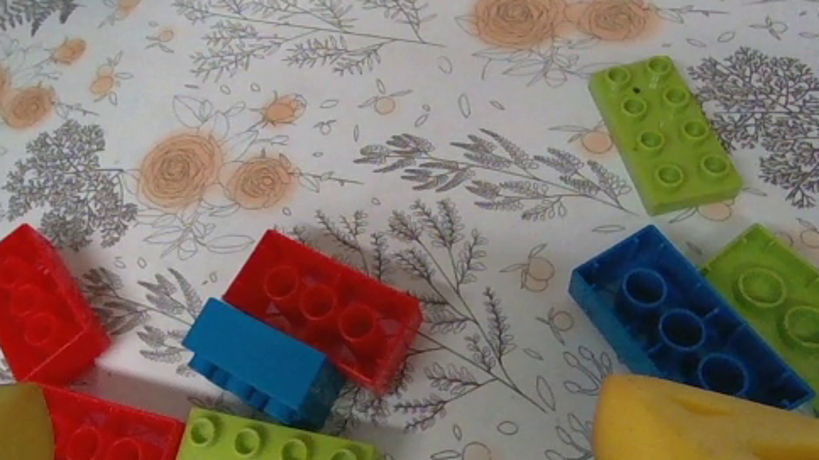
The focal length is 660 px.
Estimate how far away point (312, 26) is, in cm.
33.4
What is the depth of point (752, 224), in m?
0.23
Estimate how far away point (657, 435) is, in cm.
7.8
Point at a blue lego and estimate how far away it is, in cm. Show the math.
Position in the image: (273, 372)
Edge pixels: (189, 330), (332, 403)
Span in pixels = √((332 − 189)² + (403 − 330)²) = 161 px
Physical span ≈ 5.5 cm
Distance = focal length × physical span ÷ span in pixels = 660 × 5.5 ÷ 161 = 22.5 cm
